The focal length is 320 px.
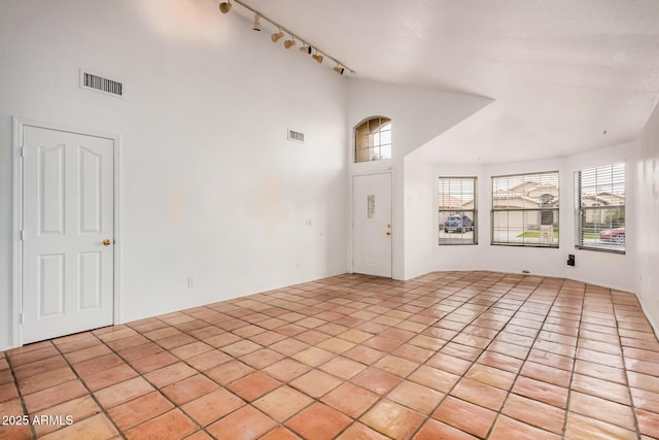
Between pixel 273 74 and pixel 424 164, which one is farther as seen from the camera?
pixel 424 164

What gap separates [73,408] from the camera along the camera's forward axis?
204 centimetres

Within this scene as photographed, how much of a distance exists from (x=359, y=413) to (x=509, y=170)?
21.0 ft

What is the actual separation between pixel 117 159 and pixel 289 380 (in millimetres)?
2996

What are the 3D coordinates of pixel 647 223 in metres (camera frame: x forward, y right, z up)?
(3.97, 3.91, -0.04)

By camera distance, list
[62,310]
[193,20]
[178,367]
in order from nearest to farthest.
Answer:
[178,367]
[62,310]
[193,20]

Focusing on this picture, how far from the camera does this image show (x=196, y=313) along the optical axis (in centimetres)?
398

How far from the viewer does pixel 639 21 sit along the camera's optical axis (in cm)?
212

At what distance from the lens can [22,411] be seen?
201 centimetres

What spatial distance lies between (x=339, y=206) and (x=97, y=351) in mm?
4501

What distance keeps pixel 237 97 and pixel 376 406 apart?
169 inches

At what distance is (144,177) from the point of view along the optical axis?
12.4 feet

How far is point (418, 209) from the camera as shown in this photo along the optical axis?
6438 millimetres

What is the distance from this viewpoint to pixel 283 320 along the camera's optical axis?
3.73 metres

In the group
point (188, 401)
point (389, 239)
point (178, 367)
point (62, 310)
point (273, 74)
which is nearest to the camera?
point (188, 401)

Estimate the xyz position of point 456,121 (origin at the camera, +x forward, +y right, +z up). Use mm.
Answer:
(5246, 2065, 1605)

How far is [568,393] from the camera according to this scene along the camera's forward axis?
2.20 metres

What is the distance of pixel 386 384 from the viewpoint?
7.55 ft

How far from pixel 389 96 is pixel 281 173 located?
102 inches

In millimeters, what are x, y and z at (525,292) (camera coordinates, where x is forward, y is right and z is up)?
(5137, 3119, -1146)

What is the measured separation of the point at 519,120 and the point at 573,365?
3.73 metres

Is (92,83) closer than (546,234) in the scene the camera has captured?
Yes
